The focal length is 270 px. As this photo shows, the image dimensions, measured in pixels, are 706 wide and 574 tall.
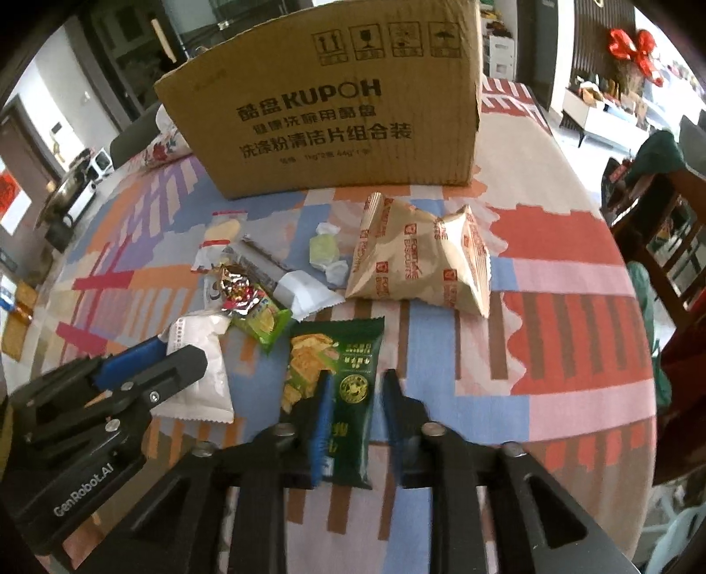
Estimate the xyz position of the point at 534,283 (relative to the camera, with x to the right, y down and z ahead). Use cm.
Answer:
(10.9, -1.3, 14.2)

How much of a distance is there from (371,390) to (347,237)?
10.8 cm

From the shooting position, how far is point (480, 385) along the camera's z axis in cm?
12.3

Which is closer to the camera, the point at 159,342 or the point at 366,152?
the point at 159,342

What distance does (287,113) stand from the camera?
147 mm

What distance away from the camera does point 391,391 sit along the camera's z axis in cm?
10.2

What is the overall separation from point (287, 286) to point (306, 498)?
118 mm

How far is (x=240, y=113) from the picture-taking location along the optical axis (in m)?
0.146

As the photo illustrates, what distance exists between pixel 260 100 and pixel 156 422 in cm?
23.7

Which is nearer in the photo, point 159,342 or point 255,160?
point 159,342

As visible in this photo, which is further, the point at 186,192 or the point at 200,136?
the point at 186,192

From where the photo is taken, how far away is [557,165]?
188 mm

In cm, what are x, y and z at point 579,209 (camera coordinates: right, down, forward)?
(18.5, -7.8, 16.0)

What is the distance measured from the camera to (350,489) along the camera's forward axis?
0.367 feet

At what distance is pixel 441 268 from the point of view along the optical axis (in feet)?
0.414

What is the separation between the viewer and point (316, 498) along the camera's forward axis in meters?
0.112

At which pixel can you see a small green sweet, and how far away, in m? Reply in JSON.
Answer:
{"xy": [324, 250], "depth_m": 0.172}

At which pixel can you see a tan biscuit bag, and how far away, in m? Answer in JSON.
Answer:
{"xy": [415, 261], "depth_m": 0.131}

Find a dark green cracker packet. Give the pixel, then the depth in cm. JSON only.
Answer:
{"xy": [349, 380], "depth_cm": 12.2}
